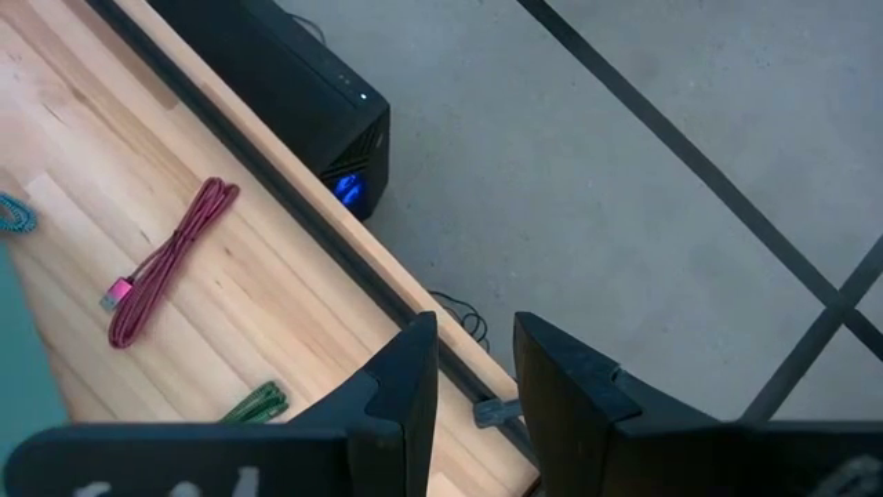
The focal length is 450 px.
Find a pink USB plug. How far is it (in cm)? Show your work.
Position in the image: (120, 287)
Edges: (103, 308), (127, 279)
Span in the image = √((127 − 103)² + (308 − 279)²) = 38 px
Actual span ≈ 3.3 cm
Distance = focal length × actual span / span in the image = 450 × 3.3 / 38 = 39.1 cm
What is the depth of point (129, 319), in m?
0.39
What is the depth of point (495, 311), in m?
1.28
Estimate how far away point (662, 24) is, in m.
1.52
